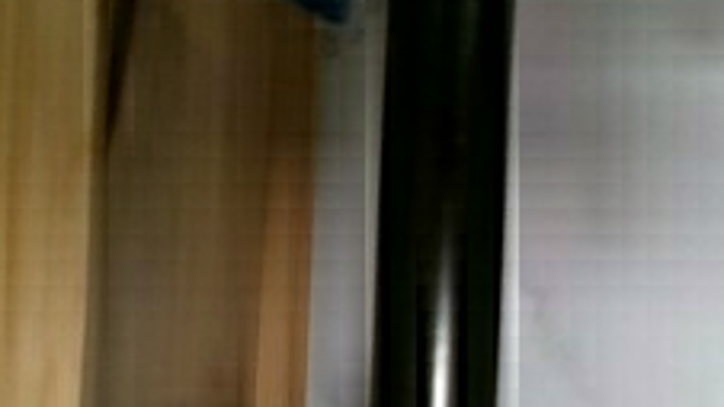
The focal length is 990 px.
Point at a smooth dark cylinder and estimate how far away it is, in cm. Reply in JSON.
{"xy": [446, 97], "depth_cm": 15.8}
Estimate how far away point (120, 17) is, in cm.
13.6
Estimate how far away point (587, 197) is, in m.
0.244
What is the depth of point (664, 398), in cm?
23.9
